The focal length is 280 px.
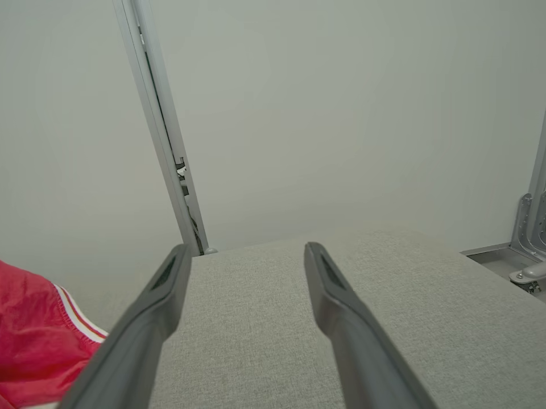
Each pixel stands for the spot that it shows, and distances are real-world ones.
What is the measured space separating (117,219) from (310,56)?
624mm

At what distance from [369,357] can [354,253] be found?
376 mm

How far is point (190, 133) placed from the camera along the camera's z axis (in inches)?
27.07

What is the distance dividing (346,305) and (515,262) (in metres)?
1.164

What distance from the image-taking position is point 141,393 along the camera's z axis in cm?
5.8

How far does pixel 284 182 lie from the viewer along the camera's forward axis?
766 mm

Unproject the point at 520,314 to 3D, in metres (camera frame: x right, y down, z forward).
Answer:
(0.248, 0.111, 0.289)

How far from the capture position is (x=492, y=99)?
0.794 m

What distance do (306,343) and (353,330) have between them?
218mm

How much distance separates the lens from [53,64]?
0.579 metres

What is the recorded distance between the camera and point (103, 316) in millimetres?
329

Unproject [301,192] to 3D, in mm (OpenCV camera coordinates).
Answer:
(74, -31, 784)

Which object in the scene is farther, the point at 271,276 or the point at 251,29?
the point at 251,29

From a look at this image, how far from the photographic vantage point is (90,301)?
373 mm

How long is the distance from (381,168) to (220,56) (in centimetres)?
49.9

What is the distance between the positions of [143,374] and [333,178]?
759mm

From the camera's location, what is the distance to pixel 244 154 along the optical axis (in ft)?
2.384

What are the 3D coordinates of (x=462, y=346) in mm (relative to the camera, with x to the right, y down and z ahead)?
(168, 126, 253)

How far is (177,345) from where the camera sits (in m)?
0.269

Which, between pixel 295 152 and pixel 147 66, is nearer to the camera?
pixel 147 66

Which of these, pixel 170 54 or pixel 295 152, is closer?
pixel 170 54

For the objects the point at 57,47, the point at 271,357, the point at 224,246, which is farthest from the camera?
the point at 224,246

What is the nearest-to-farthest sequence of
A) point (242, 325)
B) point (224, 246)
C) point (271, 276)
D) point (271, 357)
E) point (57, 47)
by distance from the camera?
point (271, 357), point (242, 325), point (271, 276), point (57, 47), point (224, 246)
